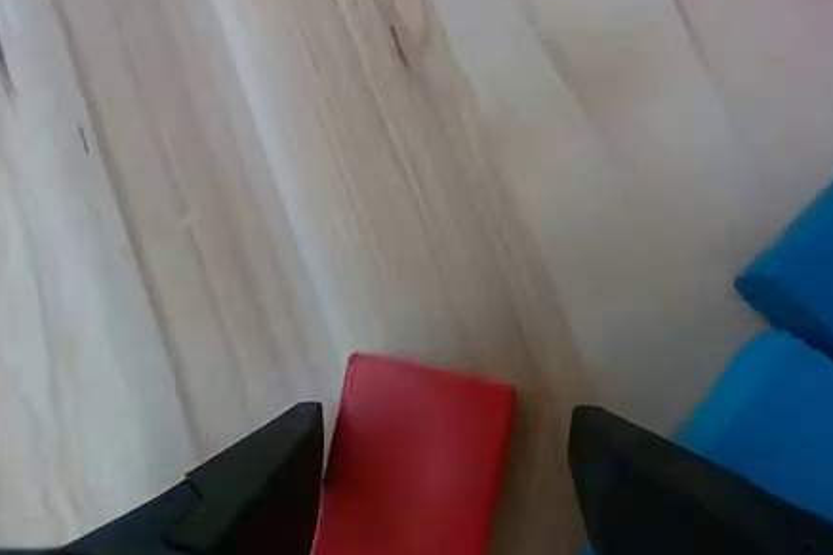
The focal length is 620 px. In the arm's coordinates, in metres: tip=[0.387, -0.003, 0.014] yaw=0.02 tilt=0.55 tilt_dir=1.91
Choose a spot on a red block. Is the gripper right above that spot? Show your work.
Red block: pixel (424, 416)
Where the gripper would land: (451, 431)
Offset right in the picture ~ -0.004 m
Offset up in the picture ~ 0.003 m
Picture right, in the arm's axes = (cos(yaw), sin(yaw)) = (cos(0.02), sin(0.02)) = (1.000, 0.020)
Picture up, in the arm's axes = (-sin(yaw), cos(yaw)) = (-0.020, 1.000)
Move = offset right * picture right + offset up * picture up = -0.004 * (1.000, 0.020) + 0.003 * (-0.020, 1.000) = (-0.004, 0.003) m
Goal = tip + move = (0.387, -0.003) + (-0.004, 0.003) = (0.383, 0.000) m
Distance to move = sqrt((-0.004)**2 + 0.003**2) = 0.005 m
Lined up (within 0.02 m)? 0.005 < 0.02, so yes
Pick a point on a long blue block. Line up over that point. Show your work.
Long blue block: pixel (793, 422)
Where the gripper would land: (451, 431)
Offset right in the picture ~ 0.055 m
Offset up in the picture ~ 0.001 m
Picture right, in the arm's axes = (cos(yaw), sin(yaw)) = (cos(0.02), sin(0.02)) = (1.000, 0.020)
Picture up, in the arm's axes = (-sin(yaw), cos(yaw)) = (-0.020, 1.000)
Move = offset right * picture right + offset up * picture up = 0.055 * (1.000, 0.020) + 0.001 * (-0.020, 1.000) = (0.055, 0.002) m
Goal = tip + move = (0.387, -0.003) + (0.055, 0.002) = (0.442, -0.001) m
Distance to move = sqrt(0.055**2 + 0.002**2) = 0.055 m
Lined up to begin with (within 0.02 m)? 0.055 >= 0.02, so no
